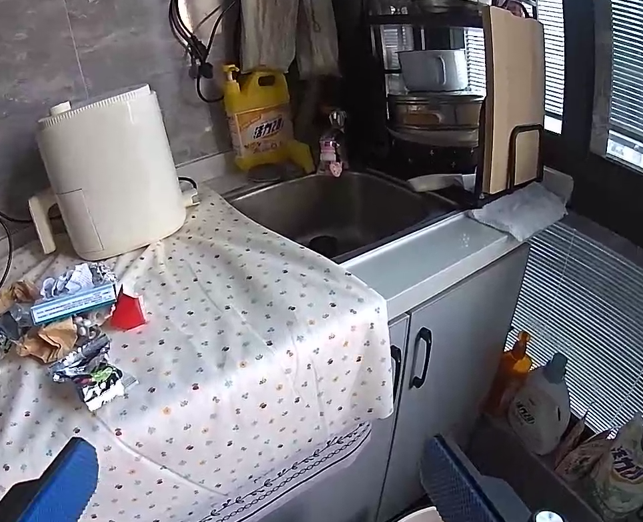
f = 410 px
Can you see the sink?
Yes.
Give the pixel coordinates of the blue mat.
No blue mat in view, so I can't say.
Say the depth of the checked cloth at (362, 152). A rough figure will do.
There isn't a checked cloth in this view.
